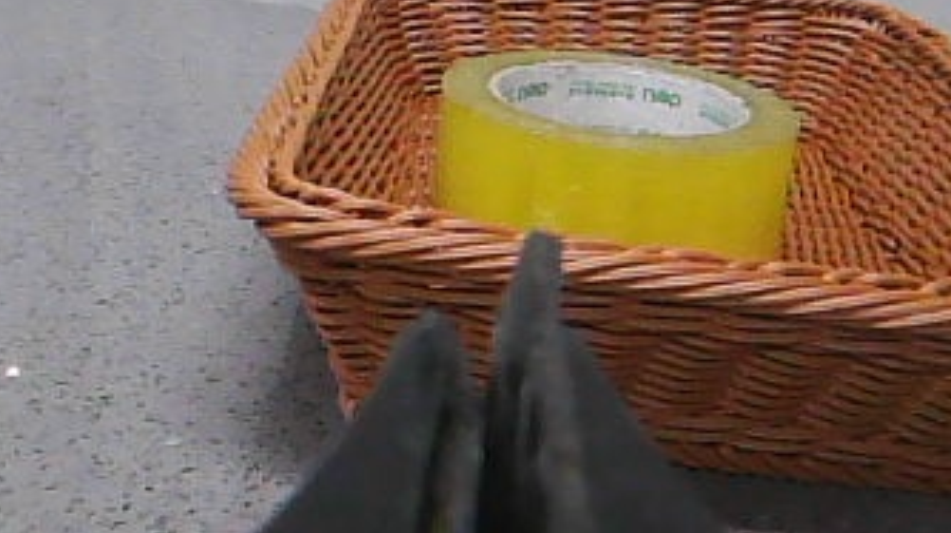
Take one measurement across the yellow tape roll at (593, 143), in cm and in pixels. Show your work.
Physical span ≈ 10.2 cm
Opposite edges: (441, 123), (788, 172)
Apparent span = √((788 - 441)² + (172 - 123)²) = 350 px
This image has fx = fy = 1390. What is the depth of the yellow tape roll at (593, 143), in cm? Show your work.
Distance from the camera = focal length · physical span / apparent span = 1390 · 10.2 / 350 = 40.5 cm
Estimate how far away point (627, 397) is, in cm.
32.3
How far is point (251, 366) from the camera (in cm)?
37.3
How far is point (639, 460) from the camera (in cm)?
9.4
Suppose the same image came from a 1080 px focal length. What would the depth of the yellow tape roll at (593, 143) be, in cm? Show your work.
Distance from the camera = focal length · physical span / apparent span = 1080 · 10.2 / 350 = 31.5 cm
